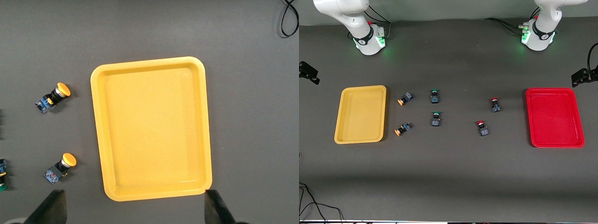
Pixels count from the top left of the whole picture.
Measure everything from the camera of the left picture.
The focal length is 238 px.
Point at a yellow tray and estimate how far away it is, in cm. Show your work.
Position in the image: (152, 128)
Edges: (146, 61), (159, 198)
Size in pixels = sqrt((159 - 146)**2 + (198 - 61)**2) = 138 px
True size ~ 33.2 cm
Depth = focal length * true size / size in pixels = 238 * 33.2 / 138 = 57.3 cm
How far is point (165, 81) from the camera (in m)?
0.579
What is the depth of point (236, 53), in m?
0.571
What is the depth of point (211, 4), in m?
0.560
